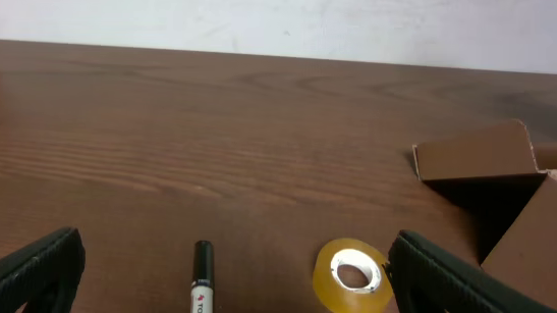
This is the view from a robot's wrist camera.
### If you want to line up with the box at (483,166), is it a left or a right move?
The answer is right.

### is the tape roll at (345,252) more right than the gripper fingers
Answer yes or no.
Yes.

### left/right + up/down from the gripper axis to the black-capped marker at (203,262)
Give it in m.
Move the gripper 0.022 m left and 0.125 m down.

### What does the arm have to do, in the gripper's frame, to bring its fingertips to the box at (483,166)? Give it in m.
Measured from the fingertips in gripper coordinates, the box at (483,166) lies 0.196 m right, 0.067 m down and 0.148 m forward.

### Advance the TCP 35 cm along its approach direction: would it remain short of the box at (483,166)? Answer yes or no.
No.

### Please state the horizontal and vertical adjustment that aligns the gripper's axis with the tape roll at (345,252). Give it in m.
To center the tape roll at (345,252) on the tool axis, the gripper moves 0.086 m right and 0.121 m down.

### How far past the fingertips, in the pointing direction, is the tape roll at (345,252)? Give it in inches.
The tape roll at (345,252) is 4.5 in ahead.

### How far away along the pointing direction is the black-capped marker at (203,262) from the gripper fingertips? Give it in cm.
About 10.7 cm.

